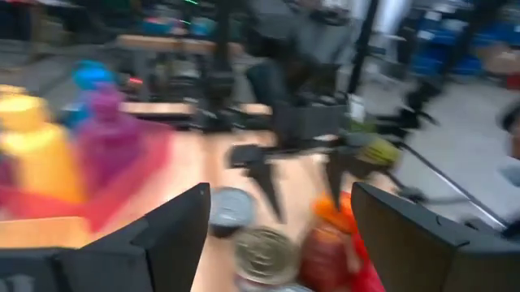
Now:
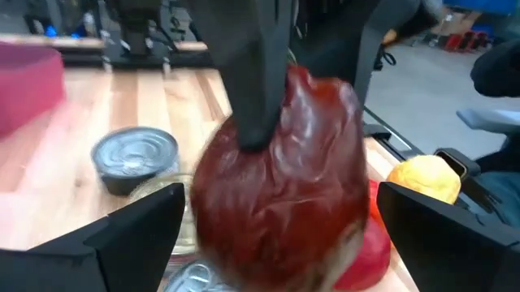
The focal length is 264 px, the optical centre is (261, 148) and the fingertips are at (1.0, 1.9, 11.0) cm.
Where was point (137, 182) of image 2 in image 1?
[230, 229]
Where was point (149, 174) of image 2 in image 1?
[238, 224]
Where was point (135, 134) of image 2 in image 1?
[226, 193]
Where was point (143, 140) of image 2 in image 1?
[231, 198]
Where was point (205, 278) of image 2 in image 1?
out of view
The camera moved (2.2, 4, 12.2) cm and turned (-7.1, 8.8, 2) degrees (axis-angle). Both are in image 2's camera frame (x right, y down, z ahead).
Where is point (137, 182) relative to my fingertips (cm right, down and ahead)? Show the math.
Match in image 1: (230, 229)
Lens distortion: small
Without the rotation = (230, 229) rotated by (7.1, -8.8, -2) degrees = (192, 198)
Shift in x = 192 − 137 = 55 px
Pixels from centre = 192 − 261 = -69 px
Depth = (focal length × move right − pixels from centre × move ahead) / shift = (264 × 2.2 − (-69) × 12.2) / 55 = (580.8 − (-841.8)) / 55 = 1422.6 / 55 = 25.9 cm
Right of the camera = (x − centre x) × depth / focal length = (137 − 261) × 25.9 / 264 = -12.2 cm
Down from the camera = (y − centre y) × depth / focal length = (182 − 148) × 25.9 / 264 = 3.3 cm
Offset = (right, down, depth) − fingertips = (-12.2, 3.3, 25.9) − (1.0, 1.9, 11.0) = (-13.2, 1.4, 14.9) cm
Between the fingers? no
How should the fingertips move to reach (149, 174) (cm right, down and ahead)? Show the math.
Match in image 1: (238, 224)
Lens distortion: small
Without the rotation = (238, 224) rotated by (7.1, -8.8, -2) degrees = (200, 192)
Shift in x = 200 − 149 = 51 px
Pixels from centre = 200 − 261 = -61 px
Depth = (focal length × move right − pixels from centre × move ahead) / shift = (264 × 2.2 − (-61) × 12.2) / 51 = (580.8 − (-744.2)) / 51 = 1325 / 51 = 26.0 cm
Right of the camera = (x − centre x) × depth / focal length = (149 − 261) × 26.0 / 264 = -11.0 cm
Down from the camera = (y − centre y) × depth / focal length = (174 − 148) × 26.0 / 264 = 2.6 cm
Offset = (right, down, depth) − fingertips = (-11.0, 2.6, 26.0) − (1.0, 1.9, 11.0) = (-12.0, 0.7, 15.0) cm
Between the fingers? no
